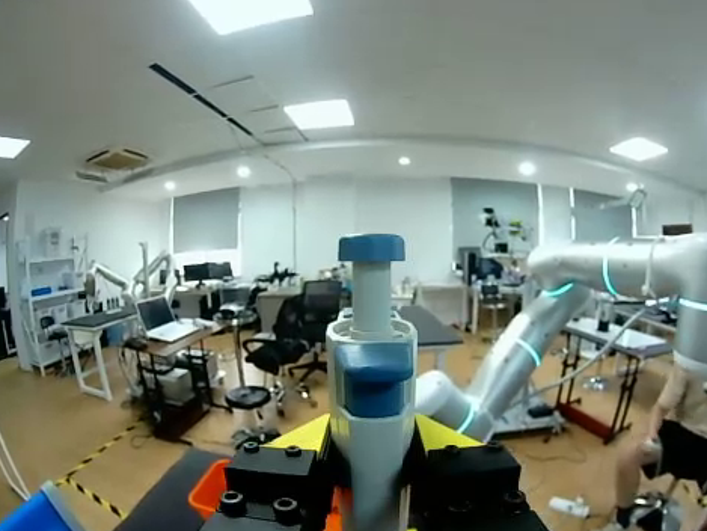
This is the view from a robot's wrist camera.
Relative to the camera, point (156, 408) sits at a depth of 79.0 inches.
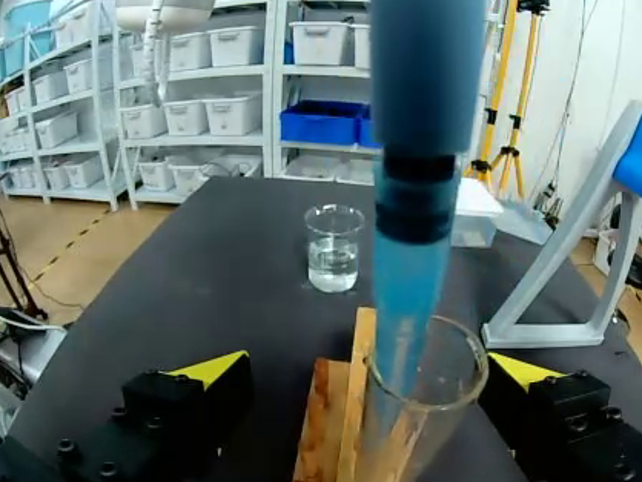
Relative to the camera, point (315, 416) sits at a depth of 8.7 inches.
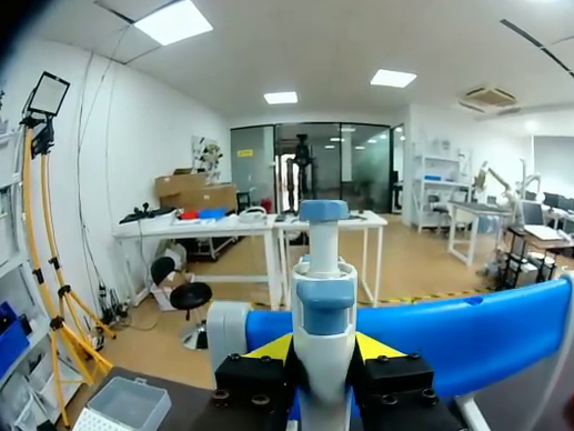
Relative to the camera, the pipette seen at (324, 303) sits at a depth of 3.0 inches.
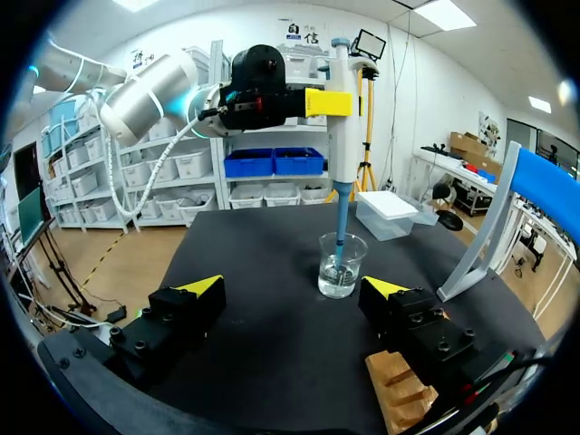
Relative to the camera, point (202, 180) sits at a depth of 62.1 inches.
